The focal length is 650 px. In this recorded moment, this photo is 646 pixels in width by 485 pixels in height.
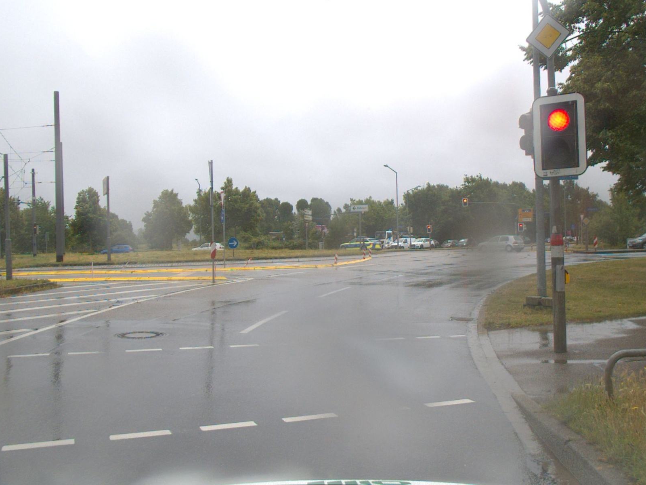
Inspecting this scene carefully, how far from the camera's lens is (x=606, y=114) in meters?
16.2

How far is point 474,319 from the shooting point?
12.3 meters

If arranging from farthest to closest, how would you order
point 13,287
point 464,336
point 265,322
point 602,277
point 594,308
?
point 602,277 → point 13,287 → point 594,308 → point 265,322 → point 464,336

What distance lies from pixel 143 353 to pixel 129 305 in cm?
598

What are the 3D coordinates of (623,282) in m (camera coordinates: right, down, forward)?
(8.70, 1.10, 18.84)

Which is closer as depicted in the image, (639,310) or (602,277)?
(639,310)

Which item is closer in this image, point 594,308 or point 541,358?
point 541,358

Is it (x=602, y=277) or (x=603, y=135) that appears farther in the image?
(x=602, y=277)

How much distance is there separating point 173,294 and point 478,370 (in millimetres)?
10866

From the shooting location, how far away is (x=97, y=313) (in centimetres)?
1263

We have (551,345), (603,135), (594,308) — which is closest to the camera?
(551,345)

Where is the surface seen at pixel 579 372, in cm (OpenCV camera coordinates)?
(287, 138, 728)

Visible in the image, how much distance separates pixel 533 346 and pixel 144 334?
5685 millimetres

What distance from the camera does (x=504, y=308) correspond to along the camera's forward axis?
1253 cm

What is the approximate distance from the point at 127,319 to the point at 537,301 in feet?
25.3

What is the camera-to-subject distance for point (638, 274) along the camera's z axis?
22.1 meters

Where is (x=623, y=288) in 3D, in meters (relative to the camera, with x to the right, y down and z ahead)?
(7.87, 1.15, 17.05)

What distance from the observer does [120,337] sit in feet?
31.7

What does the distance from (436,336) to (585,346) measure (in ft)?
7.24

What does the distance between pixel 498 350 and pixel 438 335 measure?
137 centimetres

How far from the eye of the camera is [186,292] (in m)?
17.5

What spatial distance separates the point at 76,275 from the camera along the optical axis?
25.2 m

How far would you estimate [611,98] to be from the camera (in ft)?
52.3
